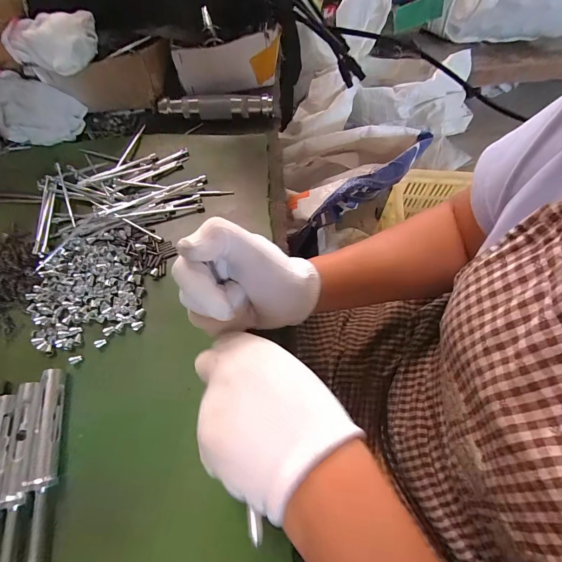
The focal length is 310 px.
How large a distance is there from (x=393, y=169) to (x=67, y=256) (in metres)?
0.432

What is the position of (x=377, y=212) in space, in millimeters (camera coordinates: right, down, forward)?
(298, -211, 969)

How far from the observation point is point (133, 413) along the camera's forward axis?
0.855 ft

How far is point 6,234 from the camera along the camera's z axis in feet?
1.078

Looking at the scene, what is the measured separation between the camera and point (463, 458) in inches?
8.95

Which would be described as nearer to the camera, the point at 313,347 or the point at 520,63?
the point at 313,347

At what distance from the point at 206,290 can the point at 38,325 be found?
0.201 m

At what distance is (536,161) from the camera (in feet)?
0.685

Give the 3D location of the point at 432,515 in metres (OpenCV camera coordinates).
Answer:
(0.141, 0.218, 0.292)

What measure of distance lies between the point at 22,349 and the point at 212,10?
424 millimetres

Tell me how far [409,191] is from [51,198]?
774mm

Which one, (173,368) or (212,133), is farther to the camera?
(212,133)

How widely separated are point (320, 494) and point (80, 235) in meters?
0.325

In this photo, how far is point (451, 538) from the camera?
0.921 feet

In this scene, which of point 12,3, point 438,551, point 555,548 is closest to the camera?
point 555,548

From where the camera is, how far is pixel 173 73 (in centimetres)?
38.4

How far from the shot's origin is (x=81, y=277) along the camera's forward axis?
1.017 ft

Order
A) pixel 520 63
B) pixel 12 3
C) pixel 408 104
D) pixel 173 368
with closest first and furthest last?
pixel 173 368 → pixel 12 3 → pixel 408 104 → pixel 520 63

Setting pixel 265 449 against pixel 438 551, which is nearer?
pixel 265 449

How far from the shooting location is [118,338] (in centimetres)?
29.0

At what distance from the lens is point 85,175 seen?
353mm

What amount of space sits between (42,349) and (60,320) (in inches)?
1.13

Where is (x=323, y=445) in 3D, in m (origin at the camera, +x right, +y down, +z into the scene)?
(0.022, 0.087, 0.165)
